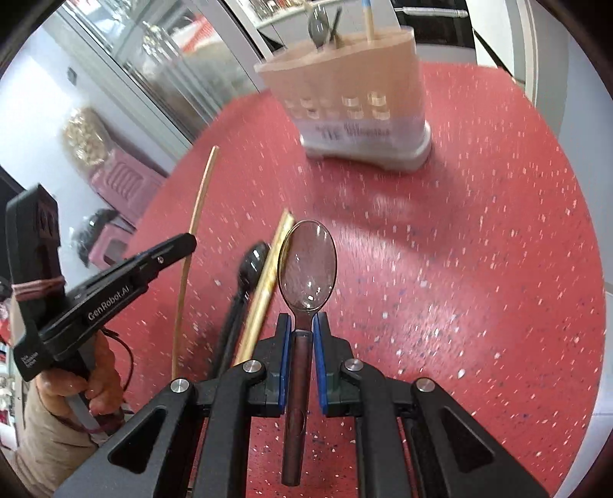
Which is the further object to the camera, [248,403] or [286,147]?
[286,147]

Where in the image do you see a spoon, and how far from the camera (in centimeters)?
[306,264], 13.0 centimeters

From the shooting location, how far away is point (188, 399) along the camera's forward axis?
58mm

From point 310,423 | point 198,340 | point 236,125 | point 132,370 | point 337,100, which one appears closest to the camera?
point 310,423

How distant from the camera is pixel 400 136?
7.01 inches

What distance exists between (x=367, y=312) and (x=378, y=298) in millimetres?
13

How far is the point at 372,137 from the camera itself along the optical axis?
0.189 metres

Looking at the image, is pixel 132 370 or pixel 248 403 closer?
pixel 248 403

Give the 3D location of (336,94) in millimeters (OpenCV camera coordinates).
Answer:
(30, -140, 161)

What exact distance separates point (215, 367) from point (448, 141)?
32.1 centimetres

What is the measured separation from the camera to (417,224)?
169mm

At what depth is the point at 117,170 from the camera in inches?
39.66

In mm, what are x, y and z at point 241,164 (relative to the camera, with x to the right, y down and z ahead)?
(-89, -146, 328)

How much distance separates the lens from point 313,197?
230mm

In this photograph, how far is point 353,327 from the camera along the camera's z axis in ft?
0.515

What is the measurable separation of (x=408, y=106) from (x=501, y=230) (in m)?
0.126

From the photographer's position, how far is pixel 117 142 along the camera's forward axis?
0.982 meters

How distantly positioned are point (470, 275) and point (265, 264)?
0.173 meters
